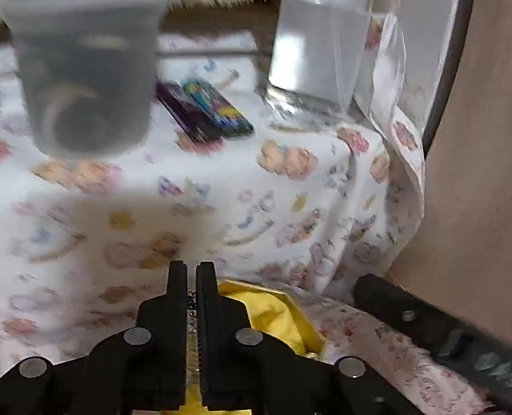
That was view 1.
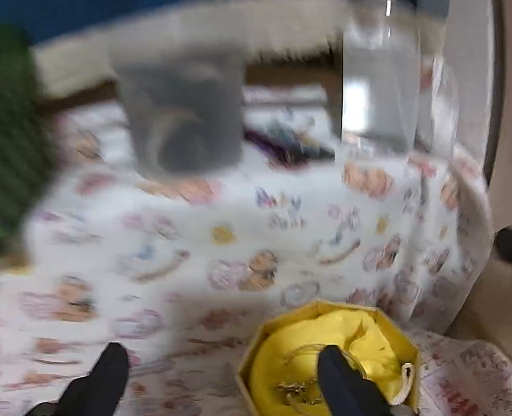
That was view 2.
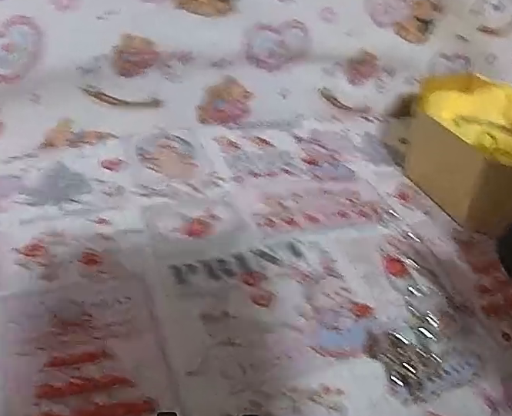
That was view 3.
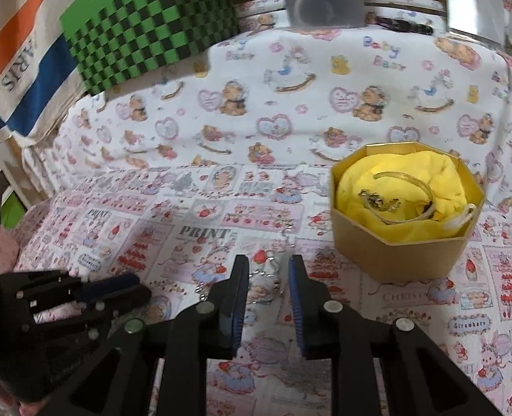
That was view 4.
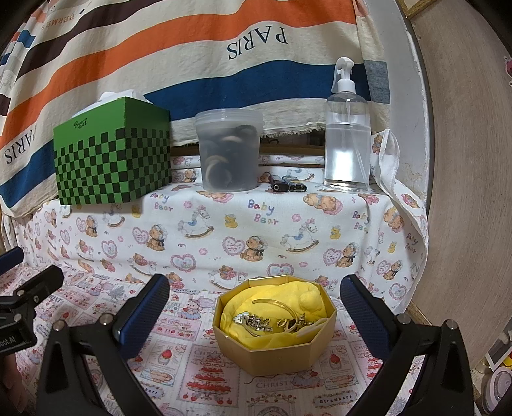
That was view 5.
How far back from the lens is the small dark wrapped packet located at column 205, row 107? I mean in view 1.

8.7 inches.

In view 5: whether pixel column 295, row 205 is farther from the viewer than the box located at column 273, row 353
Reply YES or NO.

YES.

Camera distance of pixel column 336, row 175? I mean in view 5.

11.0 inches.

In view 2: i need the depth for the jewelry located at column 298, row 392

7.1 inches.

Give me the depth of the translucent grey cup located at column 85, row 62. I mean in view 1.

5.2 inches.

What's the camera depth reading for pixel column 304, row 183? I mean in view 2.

8.0 inches.

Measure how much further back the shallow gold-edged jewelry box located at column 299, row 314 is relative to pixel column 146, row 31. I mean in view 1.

3.4 inches.

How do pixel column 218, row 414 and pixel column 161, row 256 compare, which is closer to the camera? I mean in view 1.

Pixel column 218, row 414.

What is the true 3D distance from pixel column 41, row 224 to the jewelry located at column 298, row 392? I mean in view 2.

7.7 inches.

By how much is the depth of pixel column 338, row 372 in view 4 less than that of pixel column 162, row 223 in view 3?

5.6 inches.

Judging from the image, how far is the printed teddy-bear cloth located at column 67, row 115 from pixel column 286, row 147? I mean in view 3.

4.4 inches.

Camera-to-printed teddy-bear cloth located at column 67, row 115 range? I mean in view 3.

8.8 inches.

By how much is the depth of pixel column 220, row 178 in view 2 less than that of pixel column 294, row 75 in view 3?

2.5 inches.

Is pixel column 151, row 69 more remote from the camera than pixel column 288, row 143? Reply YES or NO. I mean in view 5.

NO.

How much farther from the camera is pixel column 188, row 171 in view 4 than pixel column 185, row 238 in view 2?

4.2 inches.

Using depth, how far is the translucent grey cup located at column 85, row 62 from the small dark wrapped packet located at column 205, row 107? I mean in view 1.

3.9 inches.

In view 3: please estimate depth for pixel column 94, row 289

6.2 inches.

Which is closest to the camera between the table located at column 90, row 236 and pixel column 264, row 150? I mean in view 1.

The table located at column 90, row 236.

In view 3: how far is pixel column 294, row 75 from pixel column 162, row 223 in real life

4.7 inches.

